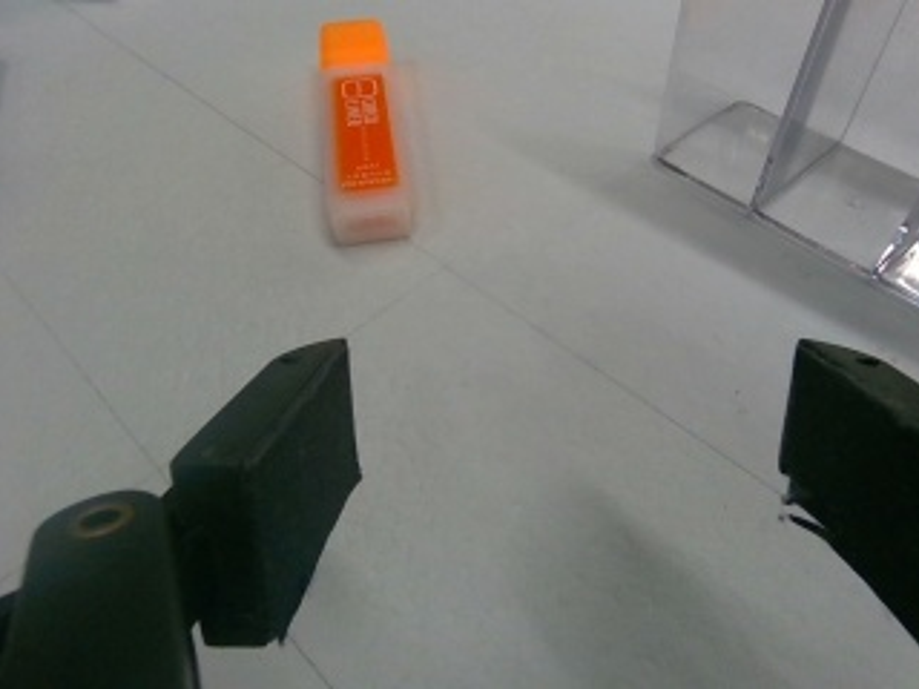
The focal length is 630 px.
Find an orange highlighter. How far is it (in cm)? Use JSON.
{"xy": [369, 193], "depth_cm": 18.8}
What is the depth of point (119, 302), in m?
0.18
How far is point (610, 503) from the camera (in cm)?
14.2
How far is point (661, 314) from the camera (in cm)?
17.7
